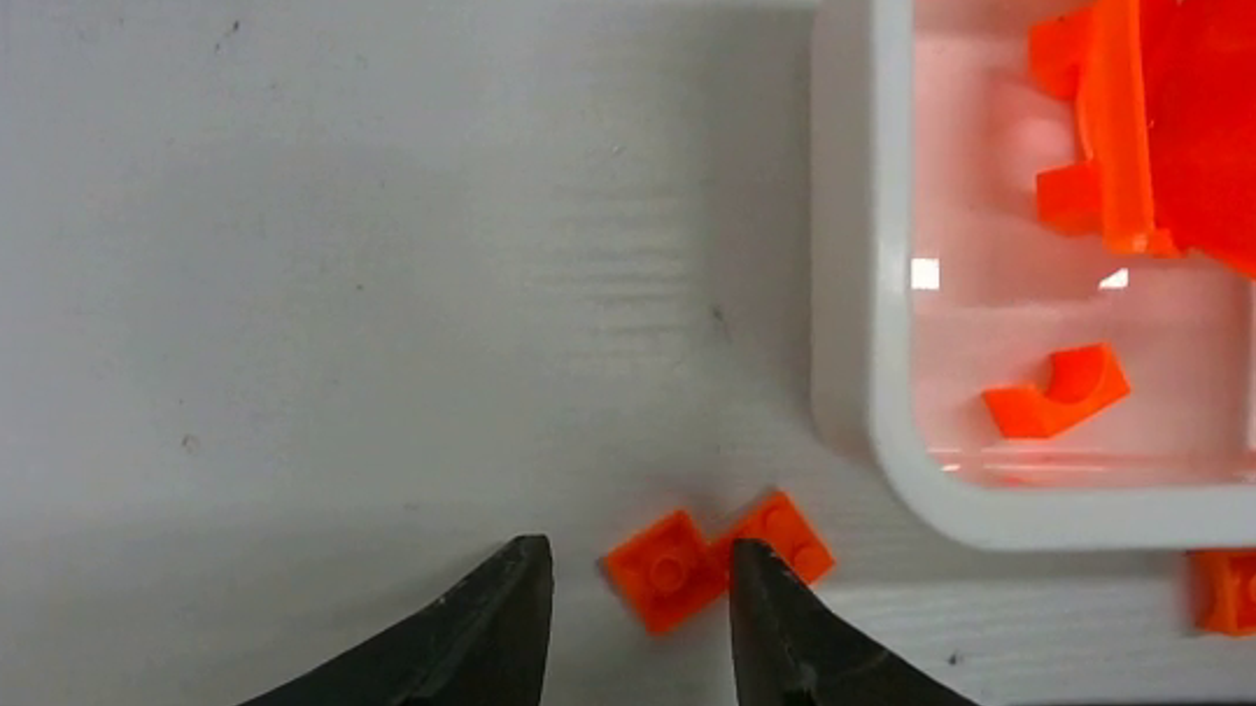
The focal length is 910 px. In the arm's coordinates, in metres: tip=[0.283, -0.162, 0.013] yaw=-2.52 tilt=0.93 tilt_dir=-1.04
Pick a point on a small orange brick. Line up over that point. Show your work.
Small orange brick: pixel (665, 572)
Where the gripper would land: (651, 556)
Error right in the image ≈ 0.003 m
Error up in the image ≈ -0.003 m
Image right, in the arm's axes = (cos(yaw), sin(yaw)) = (cos(-2.52), sin(-2.52)) = (-0.813, -0.582)
Image up, in the arm's axes = (-sin(yaw), cos(yaw)) = (0.582, -0.813)
Move = error right · image right + error up · image up = 0.003 · (-0.813, -0.582) + (-0.003) · (0.582, -0.813) = (-0.004, 0.001) m
Target = tip + move = (0.283, -0.162) + (-0.004, 0.001) = (0.279, -0.161) m
Length of the move = √((-0.004)² + 0.001²) = 0.004 m
Already lined up (within 0.02 m)? 0.004 < 0.02, so yes
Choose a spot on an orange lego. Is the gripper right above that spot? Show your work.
Orange lego: pixel (1250, 590)
Where the gripper would land: (651, 556)
Error right in the image ≈ 0.105 m
Error up in the image ≈ -0.009 m
Image right, in the arm's axes = (cos(yaw), sin(yaw)) = (cos(-2.52), sin(-2.52)) = (-0.813, -0.582)
Image up, in the arm's axes = (-sin(yaw), cos(yaw)) = (0.582, -0.813)
Move = error right · image right + error up · image up = 0.105 · (-0.813, -0.582) + (-0.009) · (0.582, -0.813) = (-0.091, -0.054) m
Target = tip + move = (0.283, -0.162) + (-0.091, -0.054) = (0.192, -0.216) m
Length of the move = √((-0.091)² + (-0.054)²) = 0.106 m
Lined up (within 0.02 m)? 0.106 ≥ 0.02, so no
